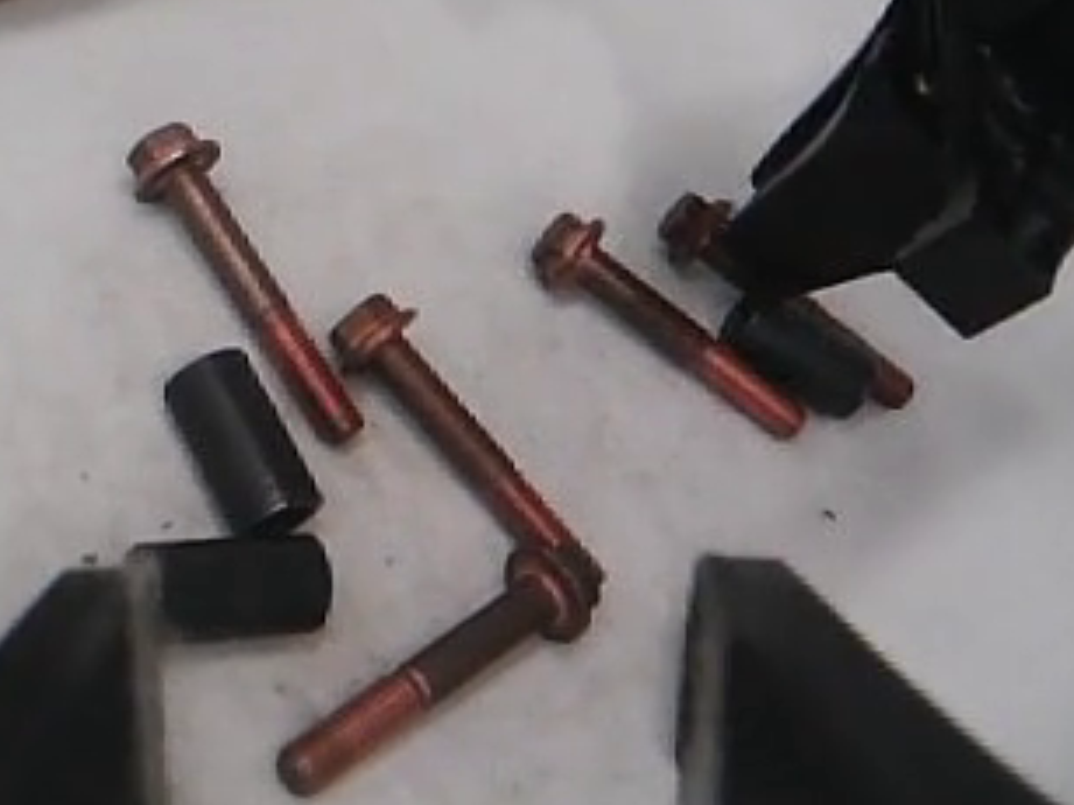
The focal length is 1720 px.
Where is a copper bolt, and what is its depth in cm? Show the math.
Position in the image: (173, 162)
Edge pixels: (156, 130), (311, 424)
Span in the image = sqrt((311 - 156)^2 + (424 - 130)^2) = 332 px
Actual span ≈ 6.7 cm
Depth = focal length * actual span / span in the image = 1720 * 6.7 / 332 = 34.7 cm
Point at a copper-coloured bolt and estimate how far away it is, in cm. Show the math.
Position in the image: (568, 253)
Edge pixels: (543, 235), (803, 406)
Span in the image = sqrt((803 - 543)^2 + (406 - 235)^2) = 311 px
Actual span ≈ 7.1 cm
Depth = focal length * actual span / span in the image = 1720 * 7.1 / 311 = 39.3 cm
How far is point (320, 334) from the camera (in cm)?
35.6
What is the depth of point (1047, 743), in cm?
37.5
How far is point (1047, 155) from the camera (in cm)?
32.9
